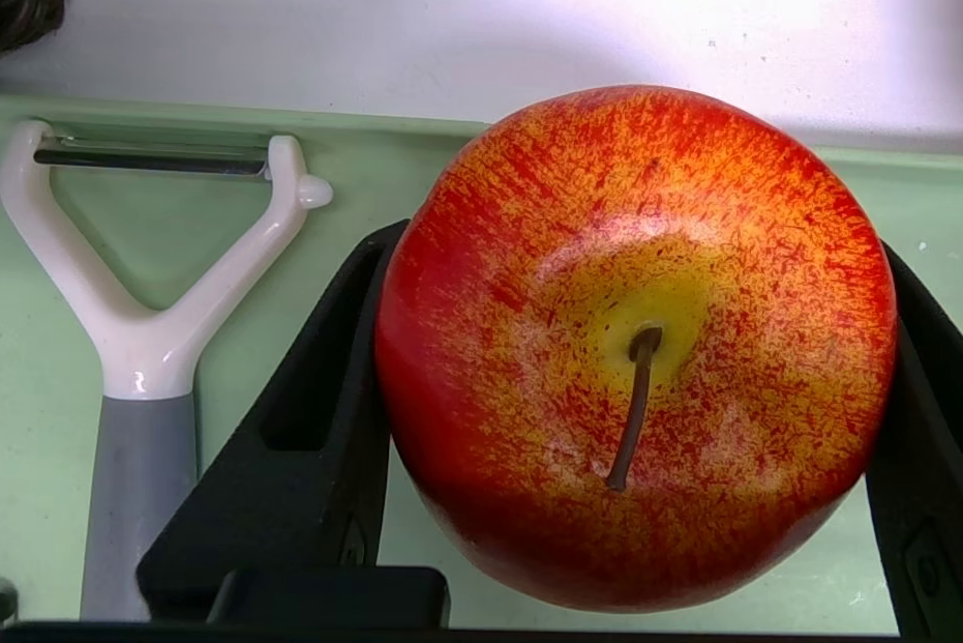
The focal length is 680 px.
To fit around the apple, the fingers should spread 7.0cm.
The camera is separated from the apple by 8.6cm.
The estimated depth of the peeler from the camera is 15.5cm.
